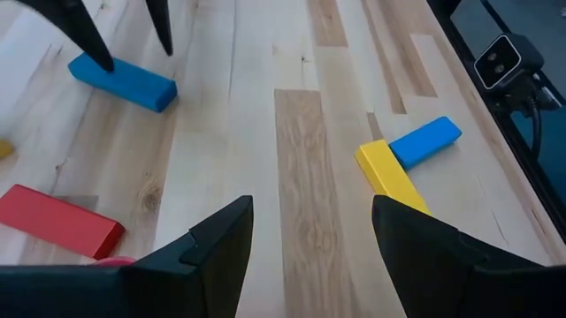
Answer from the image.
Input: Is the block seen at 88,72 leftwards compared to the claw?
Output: yep
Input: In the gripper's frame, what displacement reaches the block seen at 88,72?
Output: 18.2 cm to the left, then 4.4 cm up, then 16.0 cm forward
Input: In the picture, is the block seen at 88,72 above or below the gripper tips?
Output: above
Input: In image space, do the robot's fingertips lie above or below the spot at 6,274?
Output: above
